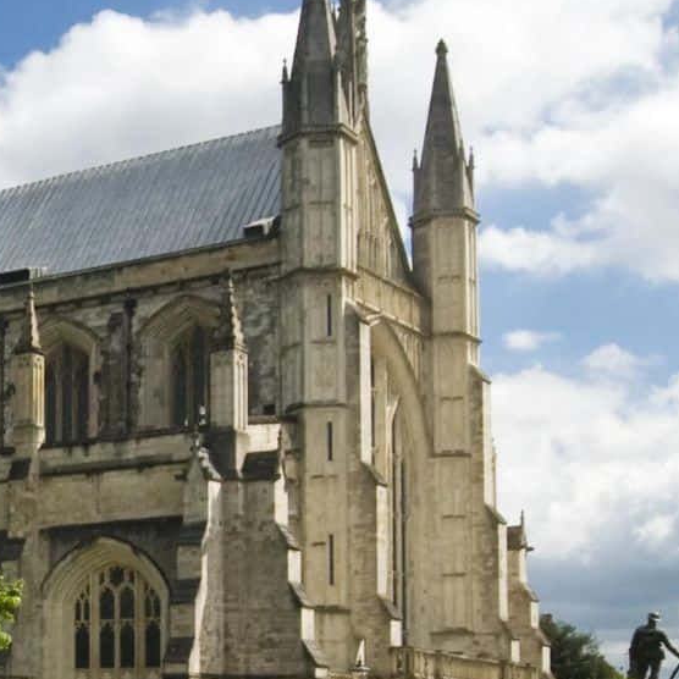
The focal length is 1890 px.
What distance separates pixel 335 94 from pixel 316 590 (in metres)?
12.4

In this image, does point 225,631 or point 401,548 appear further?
point 401,548

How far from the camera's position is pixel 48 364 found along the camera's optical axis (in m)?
51.2

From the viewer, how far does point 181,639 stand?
131 feet

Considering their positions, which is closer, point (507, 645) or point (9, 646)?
point (9, 646)

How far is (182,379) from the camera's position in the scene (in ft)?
161

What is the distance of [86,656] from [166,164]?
17.2 m

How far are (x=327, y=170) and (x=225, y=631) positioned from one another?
39.6 feet

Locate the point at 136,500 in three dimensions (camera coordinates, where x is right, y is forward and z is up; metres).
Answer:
(-4.65, 43.13, -3.68)

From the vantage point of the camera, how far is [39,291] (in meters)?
51.3

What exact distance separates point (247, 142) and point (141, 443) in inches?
505

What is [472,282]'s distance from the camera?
171ft

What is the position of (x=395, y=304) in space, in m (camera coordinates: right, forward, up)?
(1.48, 50.56, 0.93)

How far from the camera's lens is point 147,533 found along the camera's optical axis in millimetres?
42673

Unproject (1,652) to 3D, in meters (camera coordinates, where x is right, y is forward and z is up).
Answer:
(-7.68, 42.76, -7.13)

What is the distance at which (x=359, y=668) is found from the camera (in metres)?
43.3

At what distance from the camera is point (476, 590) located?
163ft

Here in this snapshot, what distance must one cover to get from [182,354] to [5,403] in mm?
5704

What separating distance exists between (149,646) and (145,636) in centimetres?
24

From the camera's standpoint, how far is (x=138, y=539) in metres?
42.7
